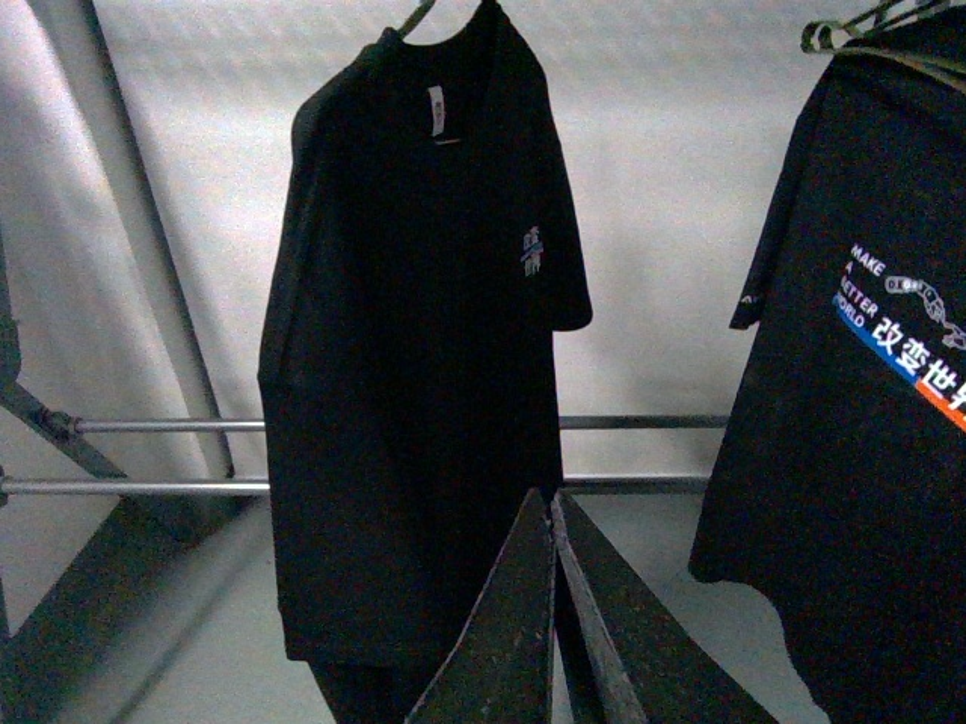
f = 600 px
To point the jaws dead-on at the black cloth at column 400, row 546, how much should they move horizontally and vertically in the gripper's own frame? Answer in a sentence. Aligning the claw with the black cloth at column 400, row 546 in the tool frame takes 57mm to the left and 196mm down.
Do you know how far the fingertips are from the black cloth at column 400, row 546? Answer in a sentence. From the fingertips, the distance to the black cloth at column 400, row 546 comes to 269mm.
